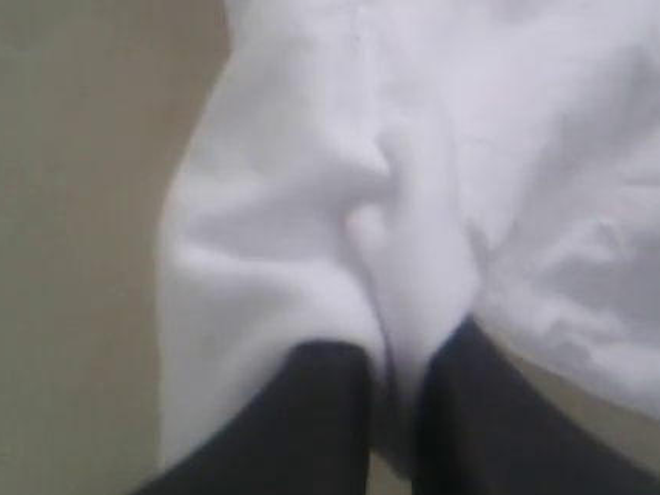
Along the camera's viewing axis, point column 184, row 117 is twenty-three centimetres out.
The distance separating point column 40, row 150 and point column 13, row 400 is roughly eight centimetres.
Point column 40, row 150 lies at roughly twenty-three centimetres from the camera.
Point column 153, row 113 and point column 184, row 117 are one centimetre apart.
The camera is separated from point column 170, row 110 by twenty-three centimetres.
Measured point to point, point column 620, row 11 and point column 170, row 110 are fourteen centimetres apart.
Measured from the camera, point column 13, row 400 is twenty-five centimetres away.
